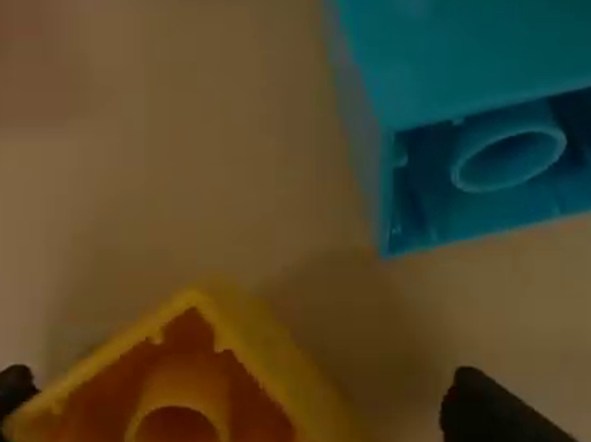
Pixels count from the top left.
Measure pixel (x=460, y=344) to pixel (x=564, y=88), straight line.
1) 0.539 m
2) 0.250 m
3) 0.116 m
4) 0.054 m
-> 4
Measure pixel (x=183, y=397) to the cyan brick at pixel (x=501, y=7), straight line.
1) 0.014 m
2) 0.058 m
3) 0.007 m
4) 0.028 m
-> 2
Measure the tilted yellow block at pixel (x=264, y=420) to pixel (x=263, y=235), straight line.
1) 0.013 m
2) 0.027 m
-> 2
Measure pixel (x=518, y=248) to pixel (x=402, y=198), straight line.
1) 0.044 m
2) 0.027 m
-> 2
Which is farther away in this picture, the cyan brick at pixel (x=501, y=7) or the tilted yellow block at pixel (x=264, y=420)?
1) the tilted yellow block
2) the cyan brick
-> 1
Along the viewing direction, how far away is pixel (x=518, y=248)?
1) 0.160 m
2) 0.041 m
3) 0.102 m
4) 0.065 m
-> 3
